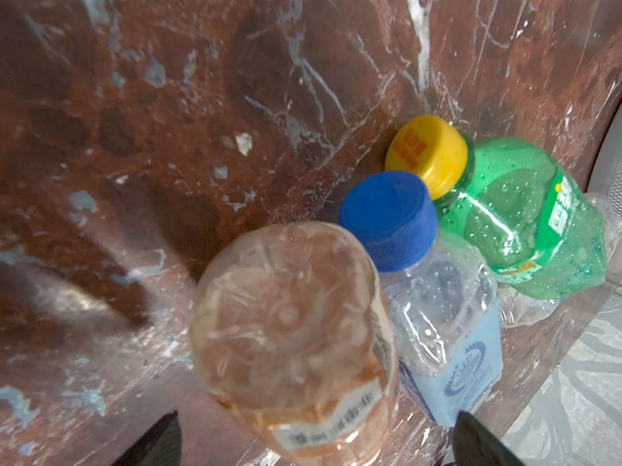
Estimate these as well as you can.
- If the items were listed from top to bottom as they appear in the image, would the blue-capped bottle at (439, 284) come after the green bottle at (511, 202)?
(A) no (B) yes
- (B) yes
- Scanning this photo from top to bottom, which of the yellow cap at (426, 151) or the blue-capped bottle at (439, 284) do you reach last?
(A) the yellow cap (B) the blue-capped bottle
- (B) the blue-capped bottle
